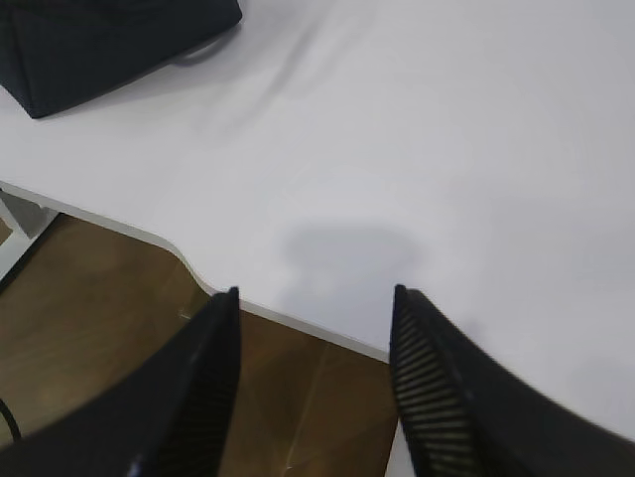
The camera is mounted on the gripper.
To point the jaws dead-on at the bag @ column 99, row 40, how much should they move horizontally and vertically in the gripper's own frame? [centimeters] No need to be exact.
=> left 17, up 4
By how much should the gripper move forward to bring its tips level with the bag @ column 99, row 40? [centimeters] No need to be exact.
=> 33
